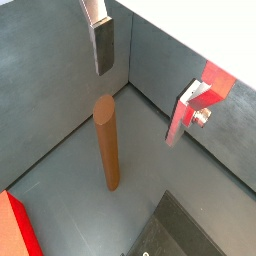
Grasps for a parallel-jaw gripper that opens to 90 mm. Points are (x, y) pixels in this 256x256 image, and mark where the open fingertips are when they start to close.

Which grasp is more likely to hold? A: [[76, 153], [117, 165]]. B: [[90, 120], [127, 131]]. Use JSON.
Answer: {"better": "B", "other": "slips"}

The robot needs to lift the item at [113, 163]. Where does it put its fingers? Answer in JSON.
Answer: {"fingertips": [[88, 131], [124, 129]]}

